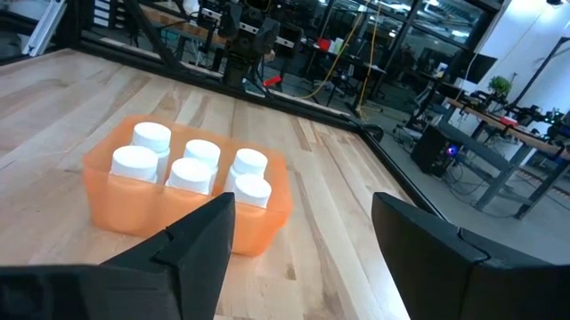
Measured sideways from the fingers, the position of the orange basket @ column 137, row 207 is 5.2 in to the left.
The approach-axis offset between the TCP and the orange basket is 4.6 in.
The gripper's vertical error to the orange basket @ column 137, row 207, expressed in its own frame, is 2.7 in down.
